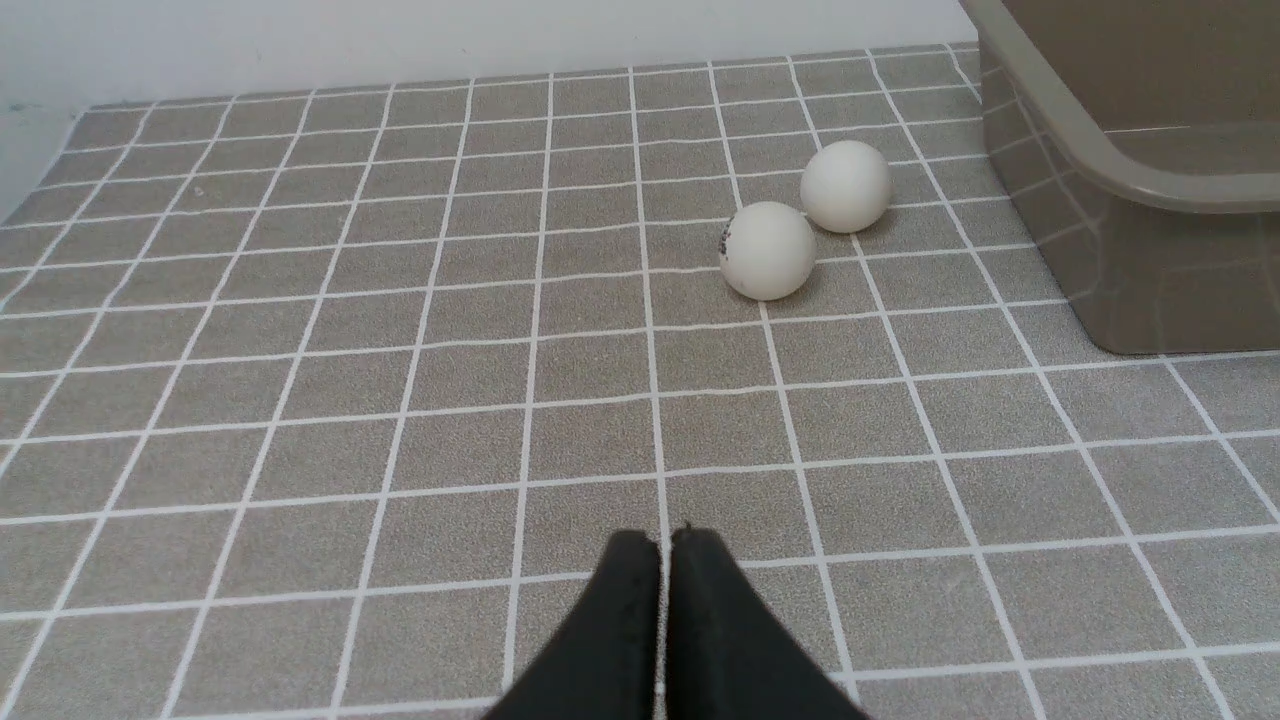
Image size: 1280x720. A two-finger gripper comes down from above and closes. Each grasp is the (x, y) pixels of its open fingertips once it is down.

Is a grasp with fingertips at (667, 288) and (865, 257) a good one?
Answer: Yes

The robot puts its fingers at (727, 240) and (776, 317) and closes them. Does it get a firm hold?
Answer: Yes

